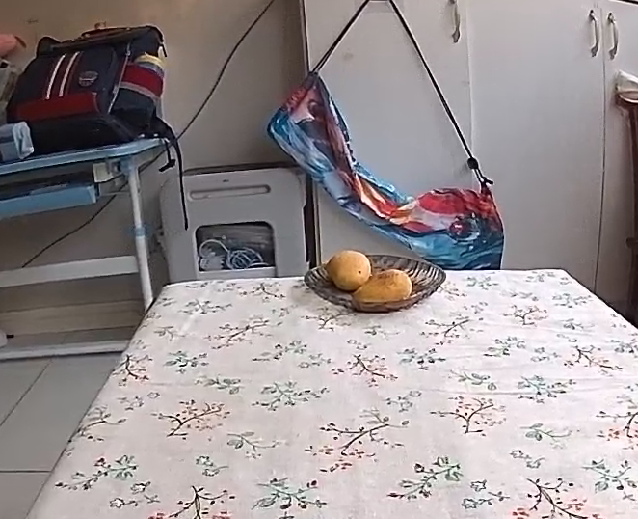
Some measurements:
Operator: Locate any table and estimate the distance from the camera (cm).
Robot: (353, 422), 39.1 cm
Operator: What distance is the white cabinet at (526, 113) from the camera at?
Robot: 143.3 cm
